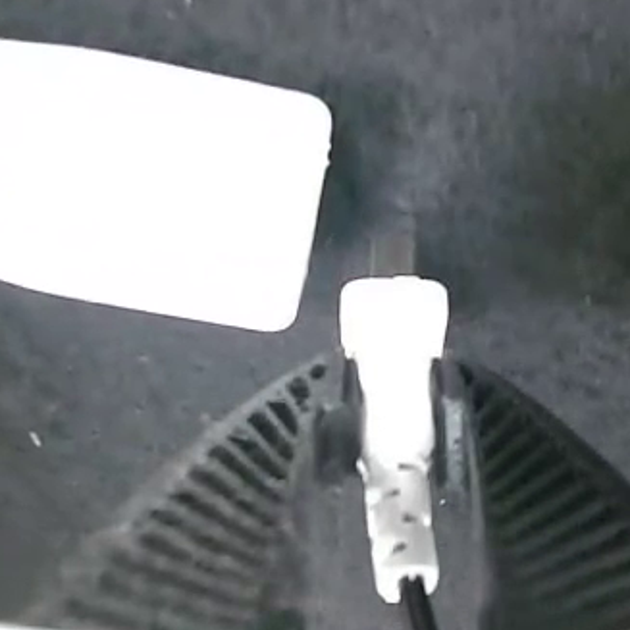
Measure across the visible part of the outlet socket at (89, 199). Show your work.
Actual size: about 3.3 cm
Endpoints: (71, 297), (118, 55)
Size in pixels = sqrt((118 - 71)^2 + (297 - 55)^2) = 247 px
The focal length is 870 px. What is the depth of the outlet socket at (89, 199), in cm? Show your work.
Depth = focal length * actual size / size in pixels = 870 * 3.3 / 247 = 11.6 cm
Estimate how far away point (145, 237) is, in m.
0.112
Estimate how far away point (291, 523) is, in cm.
9.5
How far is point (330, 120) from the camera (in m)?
0.119
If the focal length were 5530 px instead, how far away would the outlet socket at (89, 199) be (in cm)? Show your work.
Depth = focal length * actual size / size in pixels = 5530 * 3.3 / 247 = 73.9 cm
